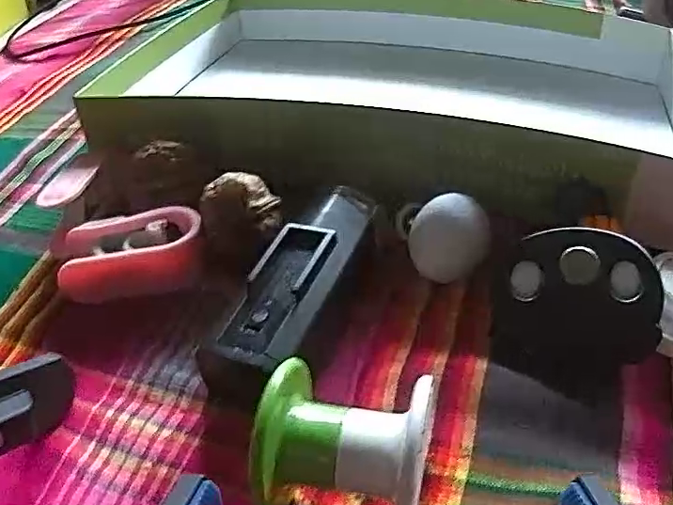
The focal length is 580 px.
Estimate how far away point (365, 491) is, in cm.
10.5
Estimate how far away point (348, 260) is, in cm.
14.8
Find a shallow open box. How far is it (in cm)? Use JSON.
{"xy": [418, 82], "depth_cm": 25.3}
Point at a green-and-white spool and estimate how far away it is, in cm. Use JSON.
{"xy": [343, 444], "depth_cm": 10.4}
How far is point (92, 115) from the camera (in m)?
0.19
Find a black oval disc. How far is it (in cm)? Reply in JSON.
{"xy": [583, 293], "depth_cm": 13.8}
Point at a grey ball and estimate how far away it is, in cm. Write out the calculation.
Position in the image: (448, 234)
Edge pixels: (433, 197), (459, 280)
Size in the image = √((459 − 433)² + (280 − 197)²) = 87 px
True size ≈ 2.4 cm
Distance from the camera = focal length × true size ÷ size in the image = 580 × 2.4 ÷ 87 = 16.0 cm
